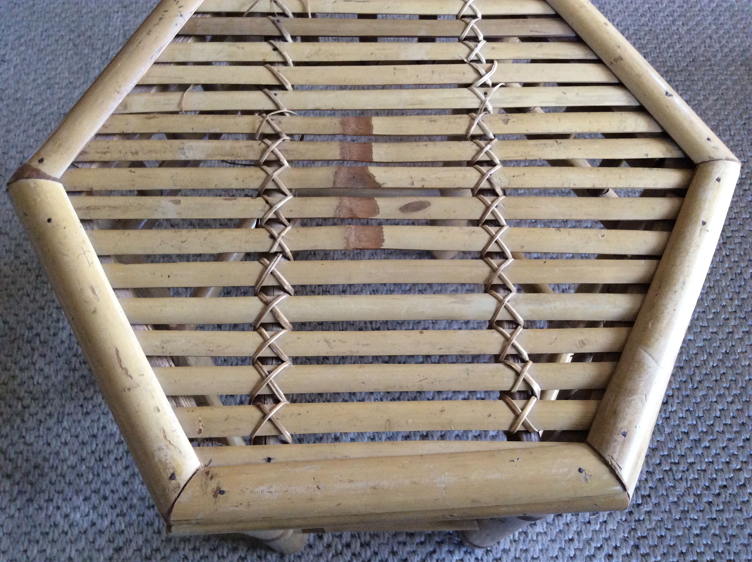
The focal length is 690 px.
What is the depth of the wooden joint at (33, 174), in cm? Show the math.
Edges: (6, 184), (58, 178)
True span ≈ 4.1 cm
Span in pixels = √((58 − 6)² + (184 − 178)²) = 52 px
Depth = focal length × true span ÷ span in pixels = 690 × 4.1 ÷ 52 = 54.4 cm
